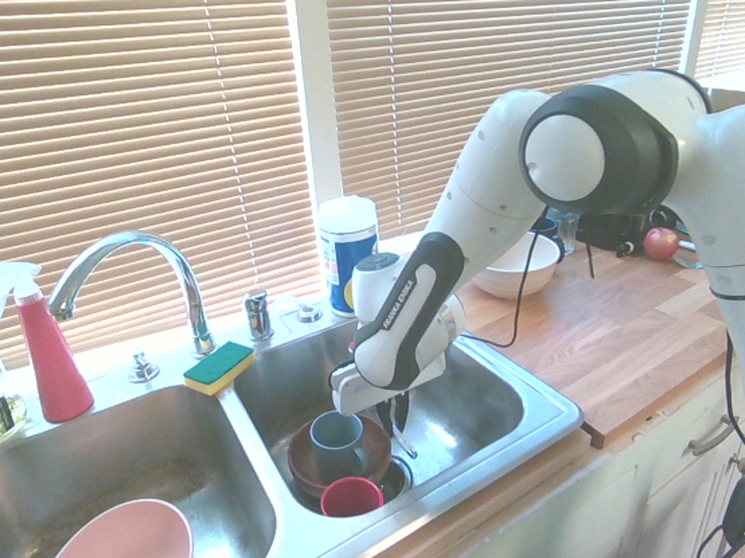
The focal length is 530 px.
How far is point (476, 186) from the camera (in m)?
0.557
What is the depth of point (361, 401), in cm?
85.5
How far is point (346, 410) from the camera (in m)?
0.847
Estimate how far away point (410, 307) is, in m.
0.627
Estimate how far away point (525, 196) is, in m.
0.544
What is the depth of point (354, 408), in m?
0.853
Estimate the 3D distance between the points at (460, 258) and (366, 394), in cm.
37.4
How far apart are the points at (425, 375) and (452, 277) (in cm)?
36.7
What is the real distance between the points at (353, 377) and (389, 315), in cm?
22.6
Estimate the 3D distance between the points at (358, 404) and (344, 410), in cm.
2.4
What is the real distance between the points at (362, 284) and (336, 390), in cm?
18.8
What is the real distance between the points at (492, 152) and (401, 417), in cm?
56.1
